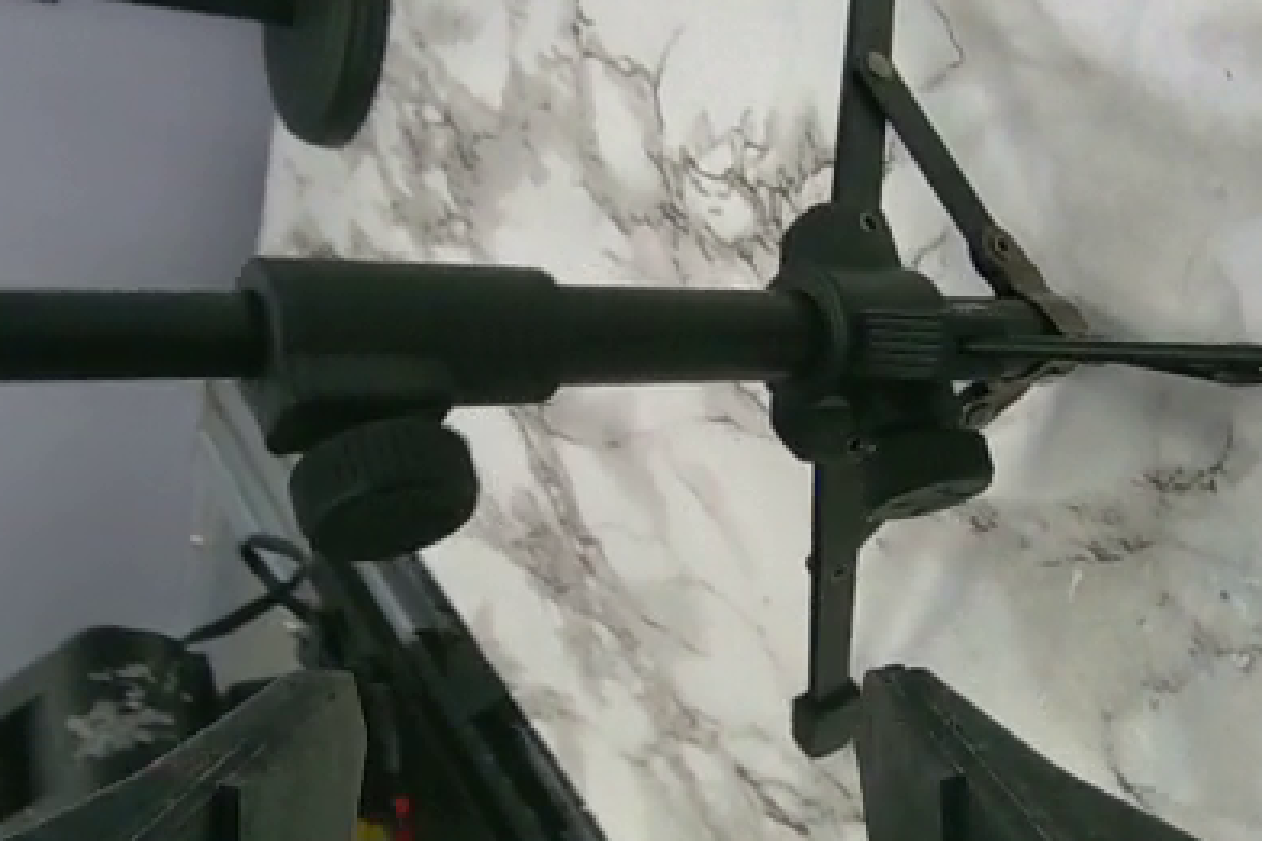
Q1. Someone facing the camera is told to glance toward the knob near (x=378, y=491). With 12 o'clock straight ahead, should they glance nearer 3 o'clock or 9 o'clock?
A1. 3 o'clock

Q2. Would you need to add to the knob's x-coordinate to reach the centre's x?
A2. yes

